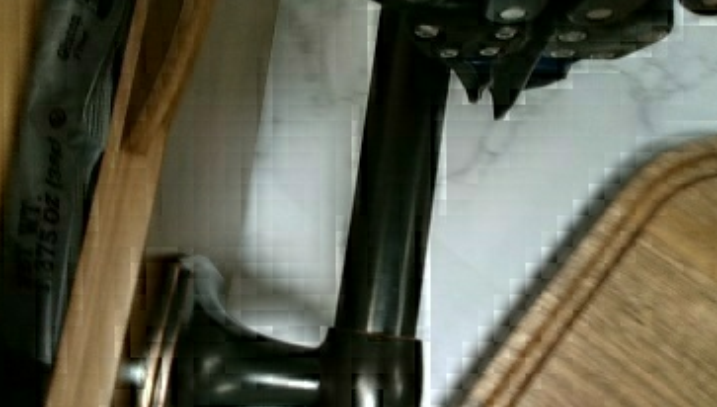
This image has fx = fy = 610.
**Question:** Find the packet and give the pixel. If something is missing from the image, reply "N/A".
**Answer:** (50, 176)

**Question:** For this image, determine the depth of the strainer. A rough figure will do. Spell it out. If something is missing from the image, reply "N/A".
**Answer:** N/A

